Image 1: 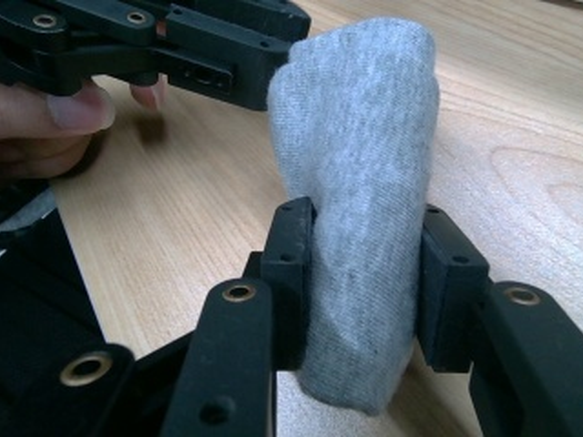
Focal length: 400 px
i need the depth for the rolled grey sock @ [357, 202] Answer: About 0.075 m
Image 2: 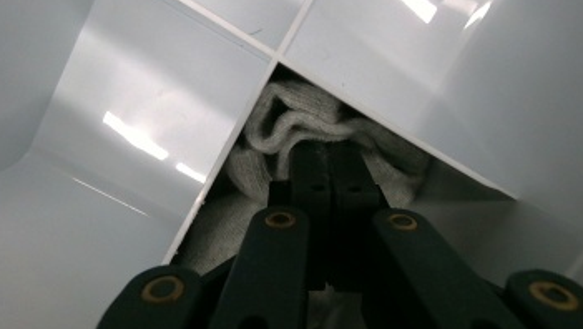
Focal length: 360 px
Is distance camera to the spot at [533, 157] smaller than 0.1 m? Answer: Yes
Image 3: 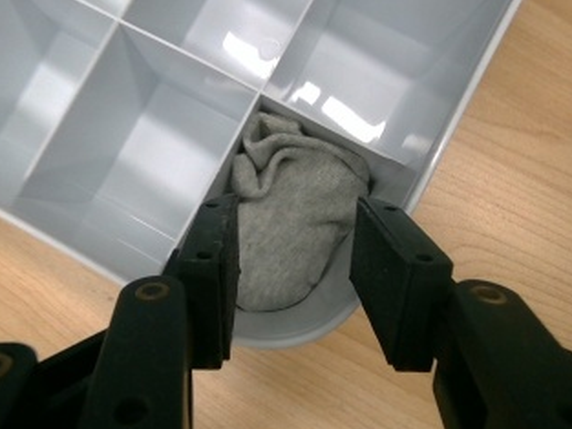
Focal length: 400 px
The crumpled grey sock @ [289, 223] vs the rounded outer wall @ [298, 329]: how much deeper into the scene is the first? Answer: About 0.041 m
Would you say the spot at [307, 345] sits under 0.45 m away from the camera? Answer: Yes
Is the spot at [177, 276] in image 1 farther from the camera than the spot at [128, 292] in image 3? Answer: Yes
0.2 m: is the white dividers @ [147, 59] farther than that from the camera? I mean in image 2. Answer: No
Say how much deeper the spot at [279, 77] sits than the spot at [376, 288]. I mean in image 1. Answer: About 0.025 m
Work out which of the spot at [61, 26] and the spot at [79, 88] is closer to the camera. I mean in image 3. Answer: The spot at [79, 88]
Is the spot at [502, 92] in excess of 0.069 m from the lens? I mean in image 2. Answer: Yes
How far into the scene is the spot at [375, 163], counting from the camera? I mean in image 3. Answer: About 0.155 m
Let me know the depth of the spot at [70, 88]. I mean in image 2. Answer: About 0.120 m
